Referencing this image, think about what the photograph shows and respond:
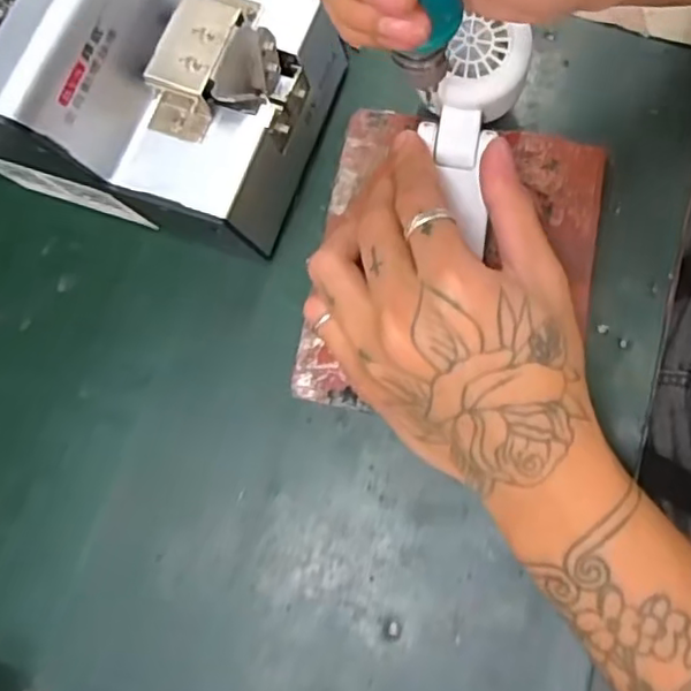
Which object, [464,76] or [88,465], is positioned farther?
[88,465]

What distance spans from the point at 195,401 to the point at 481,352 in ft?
0.603

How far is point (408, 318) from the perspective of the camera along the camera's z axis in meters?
0.270

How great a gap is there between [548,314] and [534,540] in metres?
0.089

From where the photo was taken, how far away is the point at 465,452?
0.293 metres

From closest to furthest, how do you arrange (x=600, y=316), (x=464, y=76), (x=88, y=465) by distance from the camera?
(x=464, y=76)
(x=600, y=316)
(x=88, y=465)

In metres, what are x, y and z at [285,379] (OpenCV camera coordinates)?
(-0.025, 0.013, 0.393)

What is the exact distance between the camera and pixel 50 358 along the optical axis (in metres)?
0.415

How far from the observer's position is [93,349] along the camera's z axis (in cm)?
41.2

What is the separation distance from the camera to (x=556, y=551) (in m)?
0.290

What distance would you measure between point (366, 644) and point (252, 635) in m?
0.054

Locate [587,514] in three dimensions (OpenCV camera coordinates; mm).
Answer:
(97, 63, 284)

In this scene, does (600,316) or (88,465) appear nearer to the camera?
(600,316)

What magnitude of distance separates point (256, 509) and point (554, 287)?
0.189m

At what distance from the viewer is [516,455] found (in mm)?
282

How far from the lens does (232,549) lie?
0.387 meters

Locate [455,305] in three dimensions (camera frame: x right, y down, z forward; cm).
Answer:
(4.3, -1.6, 26.0)

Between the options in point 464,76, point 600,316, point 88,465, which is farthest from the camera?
point 88,465

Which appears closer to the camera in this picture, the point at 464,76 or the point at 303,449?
the point at 464,76

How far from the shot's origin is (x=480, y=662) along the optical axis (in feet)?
1.177

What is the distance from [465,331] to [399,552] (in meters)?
0.145

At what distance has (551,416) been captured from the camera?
27.9cm

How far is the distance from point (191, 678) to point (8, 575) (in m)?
0.102
